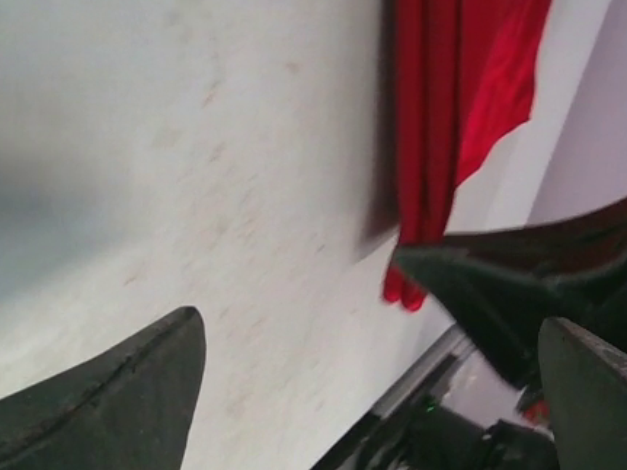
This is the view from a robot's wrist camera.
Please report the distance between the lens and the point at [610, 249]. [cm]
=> Its depth is about 20.4 centimetres.
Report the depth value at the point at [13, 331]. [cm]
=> Roughly 14.5 centimetres.
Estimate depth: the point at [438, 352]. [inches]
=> Depth: 23.0 inches.
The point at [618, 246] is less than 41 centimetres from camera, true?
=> yes
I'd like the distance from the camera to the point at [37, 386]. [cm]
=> Somewhere near 10.3 centimetres.
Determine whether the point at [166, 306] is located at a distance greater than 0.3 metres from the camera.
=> no
